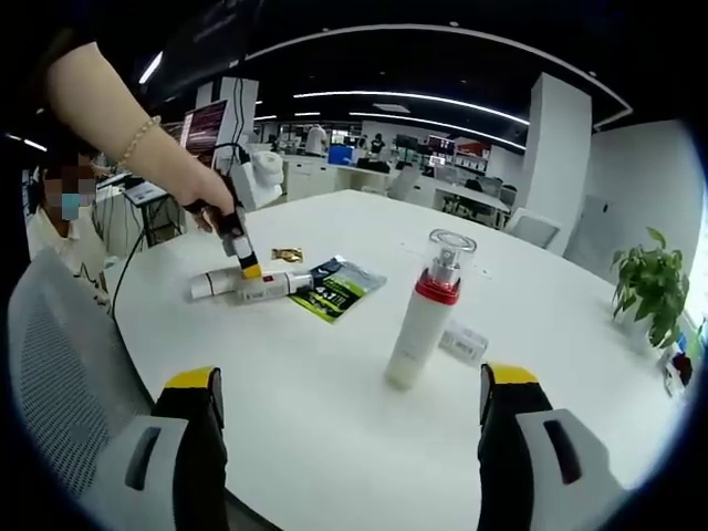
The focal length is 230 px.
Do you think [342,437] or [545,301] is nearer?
[342,437]

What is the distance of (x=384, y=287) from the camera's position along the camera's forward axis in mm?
412

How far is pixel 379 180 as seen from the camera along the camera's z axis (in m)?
2.94

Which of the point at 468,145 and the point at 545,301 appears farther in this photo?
the point at 468,145

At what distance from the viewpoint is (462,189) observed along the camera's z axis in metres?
2.65

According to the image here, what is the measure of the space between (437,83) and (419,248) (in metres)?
4.46

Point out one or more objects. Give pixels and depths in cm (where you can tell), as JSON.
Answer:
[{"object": "tube", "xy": [216, 284], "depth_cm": 31.5}, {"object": "white pump bottle", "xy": [426, 321], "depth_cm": 18.7}, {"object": "mesh chair", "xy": [66, 365]}]

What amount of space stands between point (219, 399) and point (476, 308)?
1.353 feet

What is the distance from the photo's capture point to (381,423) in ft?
0.62

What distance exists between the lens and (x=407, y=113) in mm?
5000

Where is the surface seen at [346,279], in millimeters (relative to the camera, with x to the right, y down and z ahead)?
(-7, 22, 411)

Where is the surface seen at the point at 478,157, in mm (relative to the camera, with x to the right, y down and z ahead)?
(3259, -2782, 4859)

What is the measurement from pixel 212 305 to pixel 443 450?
0.35m

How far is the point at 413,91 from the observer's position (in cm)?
377.9

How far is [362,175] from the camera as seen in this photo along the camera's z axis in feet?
9.62

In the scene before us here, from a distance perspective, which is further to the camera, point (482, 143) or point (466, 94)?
point (482, 143)

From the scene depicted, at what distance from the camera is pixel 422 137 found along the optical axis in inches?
199.32

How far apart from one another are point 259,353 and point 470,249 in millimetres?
247
